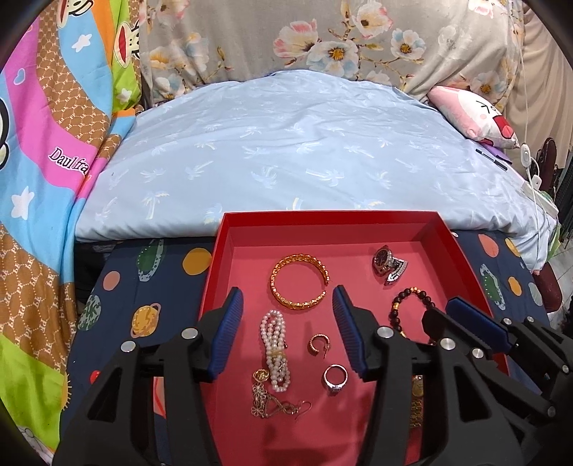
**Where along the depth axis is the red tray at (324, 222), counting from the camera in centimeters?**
22.1

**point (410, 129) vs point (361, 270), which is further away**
point (410, 129)

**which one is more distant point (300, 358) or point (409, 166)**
point (409, 166)

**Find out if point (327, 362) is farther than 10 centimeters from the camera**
Yes

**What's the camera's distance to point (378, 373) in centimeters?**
6.1

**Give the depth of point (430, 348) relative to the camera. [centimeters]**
6.5

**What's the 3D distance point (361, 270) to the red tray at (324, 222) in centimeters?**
6.4

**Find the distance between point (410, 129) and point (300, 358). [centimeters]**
60.3

